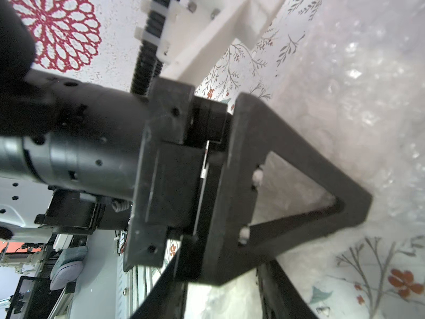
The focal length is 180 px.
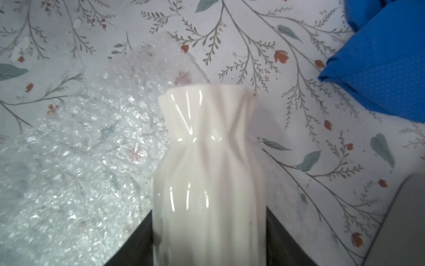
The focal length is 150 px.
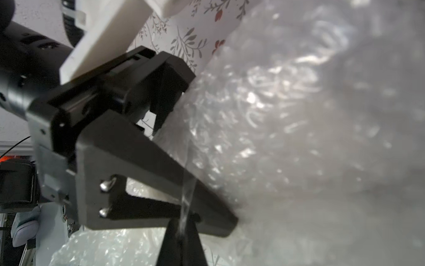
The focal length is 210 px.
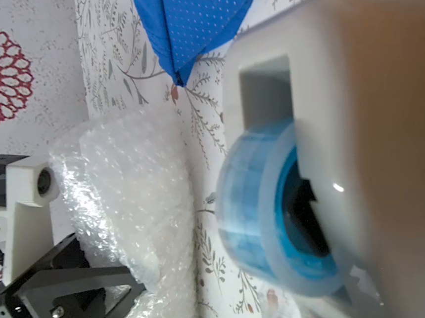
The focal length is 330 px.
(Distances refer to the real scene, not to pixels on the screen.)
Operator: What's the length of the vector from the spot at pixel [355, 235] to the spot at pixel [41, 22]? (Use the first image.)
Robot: 64.9 cm.
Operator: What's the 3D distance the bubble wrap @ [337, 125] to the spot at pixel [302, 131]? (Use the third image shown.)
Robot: 0.8 cm.
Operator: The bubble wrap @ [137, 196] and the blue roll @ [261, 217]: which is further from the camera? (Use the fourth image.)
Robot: The bubble wrap.
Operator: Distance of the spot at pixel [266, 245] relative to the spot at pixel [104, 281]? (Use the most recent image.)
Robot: 20.3 cm.
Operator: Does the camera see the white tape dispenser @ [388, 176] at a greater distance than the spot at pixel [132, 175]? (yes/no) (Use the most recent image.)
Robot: No.
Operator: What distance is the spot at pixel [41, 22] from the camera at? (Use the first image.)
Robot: 41.2 cm.
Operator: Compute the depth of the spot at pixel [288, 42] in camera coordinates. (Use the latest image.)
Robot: 7.4 cm.
